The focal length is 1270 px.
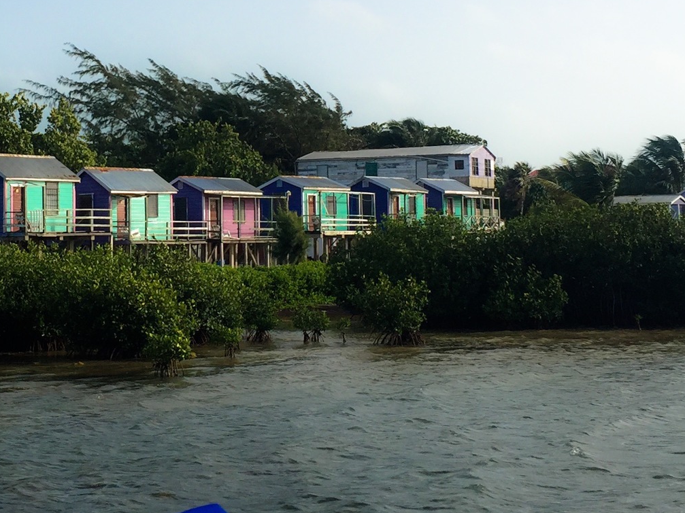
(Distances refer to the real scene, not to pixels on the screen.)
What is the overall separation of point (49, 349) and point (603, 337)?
16689mm

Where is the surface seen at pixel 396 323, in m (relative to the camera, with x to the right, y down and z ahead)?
(1.43, 1.86, 36.36)

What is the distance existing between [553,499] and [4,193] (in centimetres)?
4073

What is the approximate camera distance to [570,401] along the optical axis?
81.3 feet

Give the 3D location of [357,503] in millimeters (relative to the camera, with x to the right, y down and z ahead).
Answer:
(141, 2865, 15200)

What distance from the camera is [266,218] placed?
67.4m

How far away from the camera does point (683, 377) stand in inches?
1138

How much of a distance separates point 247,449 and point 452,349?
55.3 ft

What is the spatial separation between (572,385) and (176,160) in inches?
2102

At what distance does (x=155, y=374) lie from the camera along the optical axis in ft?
91.8

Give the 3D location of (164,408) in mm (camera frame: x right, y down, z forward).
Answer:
(-3223, 2745, 22997)

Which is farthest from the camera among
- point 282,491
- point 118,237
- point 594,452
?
point 118,237

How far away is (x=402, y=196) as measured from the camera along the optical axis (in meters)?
72.5

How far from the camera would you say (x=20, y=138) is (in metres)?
64.8

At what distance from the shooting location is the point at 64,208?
5471 cm

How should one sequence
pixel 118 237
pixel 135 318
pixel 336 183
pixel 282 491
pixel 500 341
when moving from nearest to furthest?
pixel 282 491
pixel 135 318
pixel 500 341
pixel 118 237
pixel 336 183

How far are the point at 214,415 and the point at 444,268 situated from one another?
20.5m

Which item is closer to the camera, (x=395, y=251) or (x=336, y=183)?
(x=395, y=251)

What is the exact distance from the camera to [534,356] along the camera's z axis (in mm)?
33424

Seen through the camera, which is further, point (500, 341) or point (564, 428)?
point (500, 341)

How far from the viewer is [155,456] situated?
18.1 meters

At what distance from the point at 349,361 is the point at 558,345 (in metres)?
7.52
